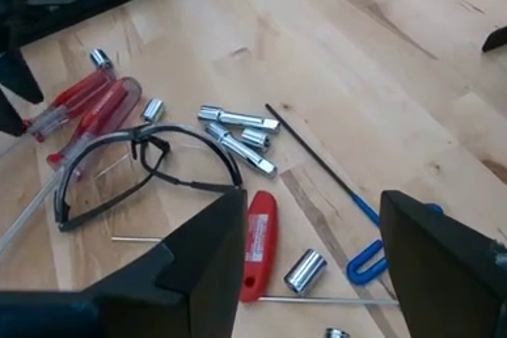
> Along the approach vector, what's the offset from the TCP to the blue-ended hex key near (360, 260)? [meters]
0.132
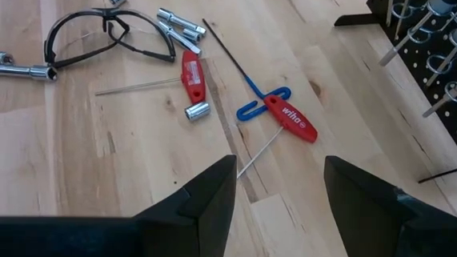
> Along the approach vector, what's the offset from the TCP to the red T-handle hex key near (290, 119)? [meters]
0.185
